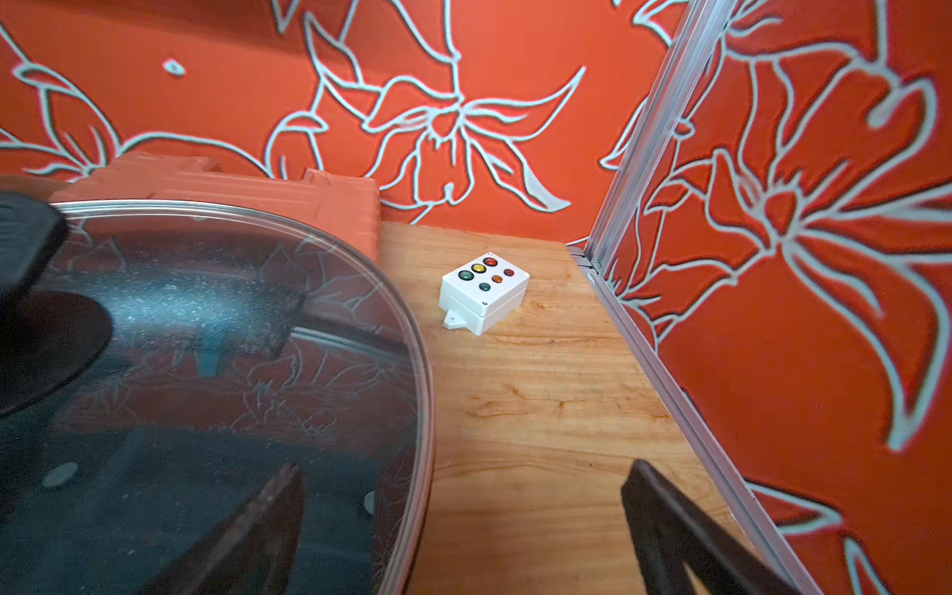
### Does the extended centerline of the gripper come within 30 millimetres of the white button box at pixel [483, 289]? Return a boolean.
False

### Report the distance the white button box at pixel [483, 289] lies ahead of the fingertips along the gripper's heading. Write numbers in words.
Two hundred twenty-eight millimetres.

